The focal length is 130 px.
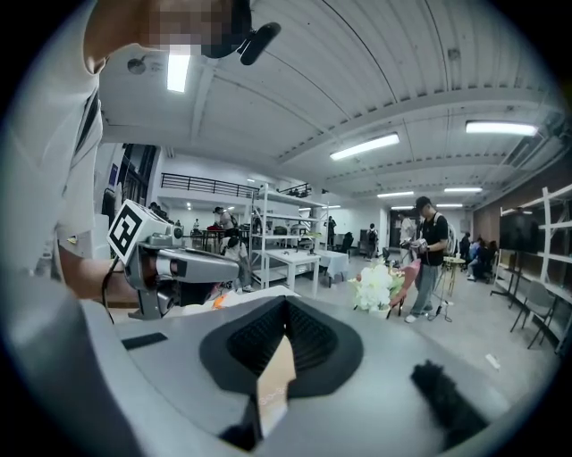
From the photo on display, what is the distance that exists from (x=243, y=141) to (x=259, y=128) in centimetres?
56.2

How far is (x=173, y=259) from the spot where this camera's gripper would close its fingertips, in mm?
136

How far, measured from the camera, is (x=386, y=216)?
562.2 centimetres

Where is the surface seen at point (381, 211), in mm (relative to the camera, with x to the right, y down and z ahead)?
(4205, -781, 5357)

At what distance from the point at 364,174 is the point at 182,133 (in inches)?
179.28

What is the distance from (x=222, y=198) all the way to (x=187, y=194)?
1.99m

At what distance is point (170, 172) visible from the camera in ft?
18.03

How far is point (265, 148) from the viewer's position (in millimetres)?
2744

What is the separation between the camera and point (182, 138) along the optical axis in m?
1.88

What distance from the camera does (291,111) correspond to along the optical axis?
1.67 metres

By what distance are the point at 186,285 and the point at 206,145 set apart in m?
3.10

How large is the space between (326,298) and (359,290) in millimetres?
2325

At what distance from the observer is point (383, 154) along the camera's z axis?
2504 millimetres

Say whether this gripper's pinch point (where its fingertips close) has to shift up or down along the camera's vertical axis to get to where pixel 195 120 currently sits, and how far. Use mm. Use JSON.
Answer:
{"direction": "up", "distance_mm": 1695}

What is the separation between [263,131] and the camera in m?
2.17

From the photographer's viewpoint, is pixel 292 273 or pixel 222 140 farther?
pixel 222 140

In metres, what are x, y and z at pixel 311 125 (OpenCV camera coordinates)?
(0.400, -1.798, 1.966)

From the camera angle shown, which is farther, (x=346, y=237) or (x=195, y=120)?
(x=346, y=237)

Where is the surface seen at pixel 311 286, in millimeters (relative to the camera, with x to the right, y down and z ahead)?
(504, 1262, 2768)

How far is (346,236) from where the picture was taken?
3.86 metres

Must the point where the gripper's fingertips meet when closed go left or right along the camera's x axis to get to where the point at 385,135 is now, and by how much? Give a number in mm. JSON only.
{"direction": "right", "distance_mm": 1450}

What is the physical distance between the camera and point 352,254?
6033 millimetres

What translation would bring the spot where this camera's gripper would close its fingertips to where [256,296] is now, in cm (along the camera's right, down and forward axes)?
(-18.7, 35.5, 64.0)

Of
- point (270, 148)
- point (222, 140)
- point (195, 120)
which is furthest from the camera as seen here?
point (270, 148)

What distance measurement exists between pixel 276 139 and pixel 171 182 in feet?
22.29

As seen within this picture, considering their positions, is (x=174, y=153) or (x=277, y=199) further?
(x=174, y=153)

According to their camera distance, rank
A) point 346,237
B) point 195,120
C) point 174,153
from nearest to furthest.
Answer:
point 195,120
point 346,237
point 174,153
